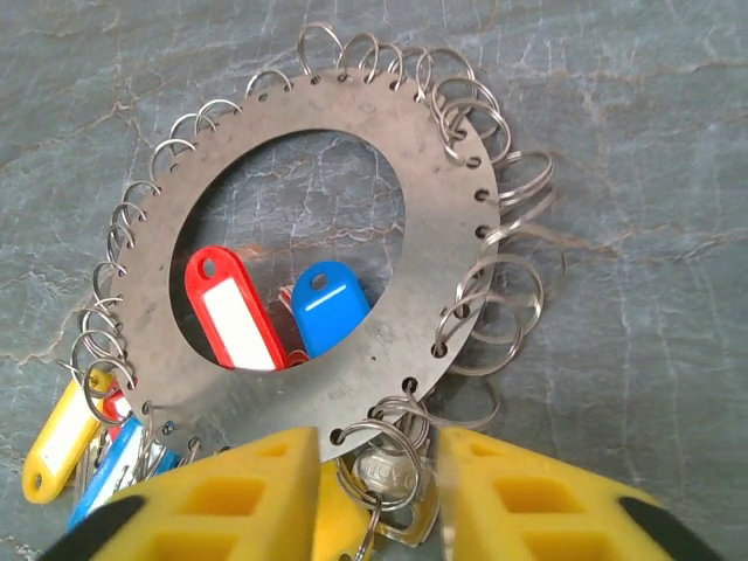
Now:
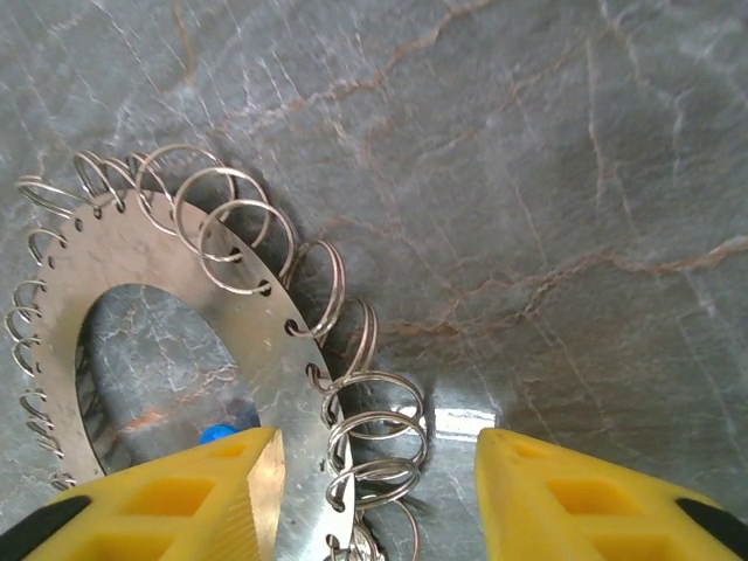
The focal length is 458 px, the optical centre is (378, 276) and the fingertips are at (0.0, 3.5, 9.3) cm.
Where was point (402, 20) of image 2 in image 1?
[672, 55]
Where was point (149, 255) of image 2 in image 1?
[372, 115]
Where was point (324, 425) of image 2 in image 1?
[458, 285]
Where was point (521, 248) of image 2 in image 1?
[702, 211]
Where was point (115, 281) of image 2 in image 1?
[320, 124]
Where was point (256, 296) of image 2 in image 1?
[463, 167]
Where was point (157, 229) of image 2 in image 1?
[394, 101]
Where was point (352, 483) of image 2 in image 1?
[467, 333]
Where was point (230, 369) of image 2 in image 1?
[369, 232]
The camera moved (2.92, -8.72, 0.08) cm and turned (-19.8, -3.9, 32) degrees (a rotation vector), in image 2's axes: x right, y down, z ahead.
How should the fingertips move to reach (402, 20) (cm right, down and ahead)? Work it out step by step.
Same point in image 1: (672, 55)
Lens distortion: small
Without the rotation = (672, 55) rotated by (19.8, 3.9, -32) degrees = (549, -415)
Disparity in y = -415 - 20 = -435 px
Pixels from centre = -415 - 276 = -691 px
Depth = (focal length * move down - pixels from centre * move ahead) / disparity = (458 * (-8.72) - (-691) * 0.08) / (-435) = (-3993.76 - (-55.28)) / (-435) = -3938.48 / (-435) = 9.1 cm
Right of the camera = (x - centre x) * depth / focal length = (402 - 378) * 9.1 / 458 = 0.5 cm
Down from the camera = (y - centre y) * depth / focal length = (20 - 276) * 9.1 / 458 = -5.1 cm
From the fingertips = (right, down, depth) - fingertips = (0.5, -5.1, 9.1) - (0.0, 3.5, 9.3) = (0.5, -8.6, -0.2) cm
Between the fingers? no
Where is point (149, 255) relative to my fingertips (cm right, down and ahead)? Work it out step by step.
Same point in image 1: (372, 115)
Lens distortion: small
Without the rotation = (372, 115) rotated by (19.8, 3.9, -32) degrees = (253, -59)
Disparity in y = -59 - 255 = -314 px
Pixels from centre = -59 - 276 = -335 px
Depth = (focal length * move down - pixels from centre * move ahead) / disparity = (458 * (-8.72) - (-335) * 0.08) / (-314) = (-3993.76 - (-26.8)) / (-314) = -3966.96 / (-314) = 12.6 cm
Right of the camera = (x - centre x) * depth / focal length = (149 - 378) * 12.6 / 458 = -6.3 cm
Down from the camera = (y - centre y) * depth / focal length = (255 - 276) * 12.6 / 458 = -0.6 cm
From the fingertips = (right, down, depth) - fingertips = (-6.3, -0.6, 12.6) - (0.0, 3.5, 9.3) = (-6.3, -4.1, 3.3) cm
Between the fingers? no
